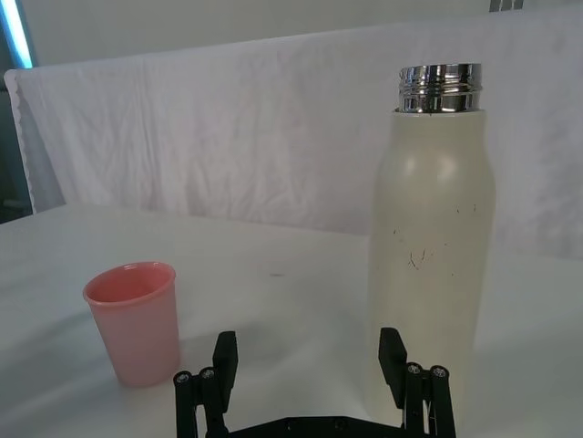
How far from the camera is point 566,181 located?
47.5 cm

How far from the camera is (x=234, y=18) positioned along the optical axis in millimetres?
820

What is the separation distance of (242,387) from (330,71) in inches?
18.33

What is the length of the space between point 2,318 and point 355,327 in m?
0.388

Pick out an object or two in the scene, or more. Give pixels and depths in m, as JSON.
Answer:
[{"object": "tall bottle", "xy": [430, 256], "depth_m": 0.169}]

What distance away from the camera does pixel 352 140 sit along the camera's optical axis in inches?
22.46

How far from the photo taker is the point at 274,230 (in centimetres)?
60.4

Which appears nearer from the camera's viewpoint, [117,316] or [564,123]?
[117,316]

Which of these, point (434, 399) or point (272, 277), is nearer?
point (434, 399)

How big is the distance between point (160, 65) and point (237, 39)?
0.241 metres

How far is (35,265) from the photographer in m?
0.522

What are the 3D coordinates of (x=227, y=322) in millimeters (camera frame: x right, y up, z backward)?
(-69, -99, -363)

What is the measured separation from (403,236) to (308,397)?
0.162 m

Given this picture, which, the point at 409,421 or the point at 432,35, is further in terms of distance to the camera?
the point at 432,35

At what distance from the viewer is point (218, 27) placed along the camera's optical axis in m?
0.844

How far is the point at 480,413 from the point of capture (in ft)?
0.811

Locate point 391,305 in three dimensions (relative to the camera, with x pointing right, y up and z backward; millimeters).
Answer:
(51, -43, -191)

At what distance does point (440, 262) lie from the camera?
168mm
